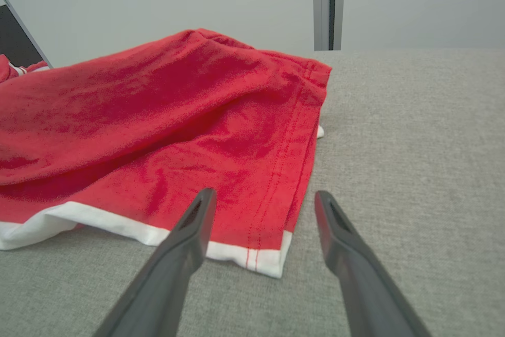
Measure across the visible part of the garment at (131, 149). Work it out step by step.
Actual size ≈ 10.8 cm
Edge pixels: (123, 235), (142, 45)
Size in pixels = sqrt((142 - 123)^2 + (235 - 45)^2) = 191 px
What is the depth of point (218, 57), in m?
0.145
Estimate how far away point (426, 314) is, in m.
0.104
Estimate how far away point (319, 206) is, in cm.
9.7
